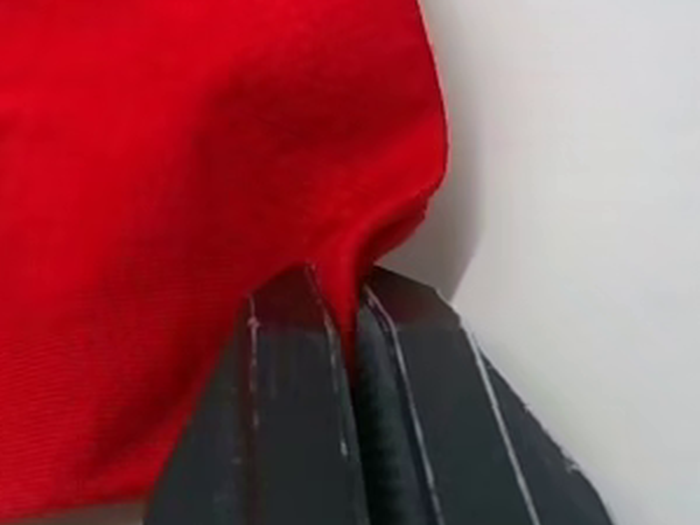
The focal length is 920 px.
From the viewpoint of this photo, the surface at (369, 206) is 10 cm away.
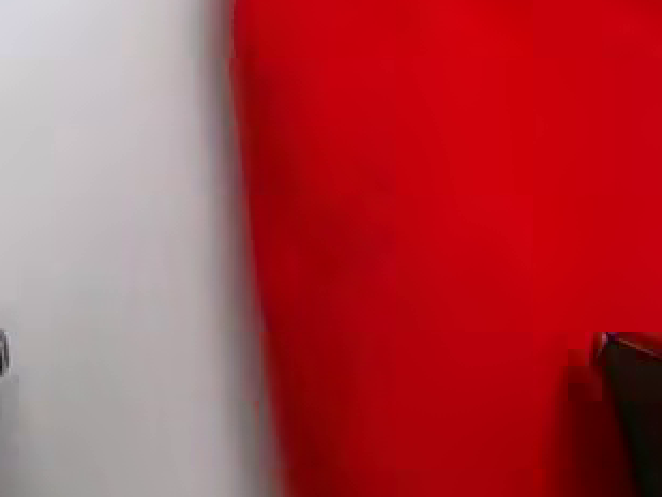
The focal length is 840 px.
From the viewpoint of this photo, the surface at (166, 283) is 11 cm away.
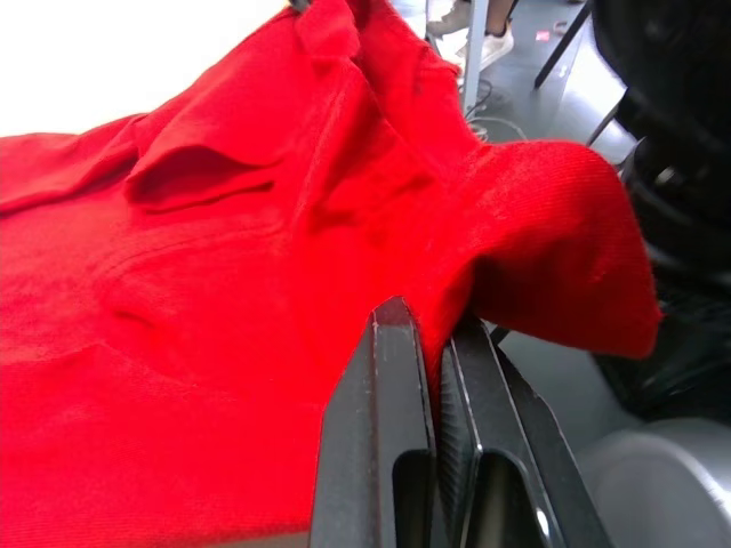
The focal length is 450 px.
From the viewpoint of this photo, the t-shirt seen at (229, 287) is 14 cm away.
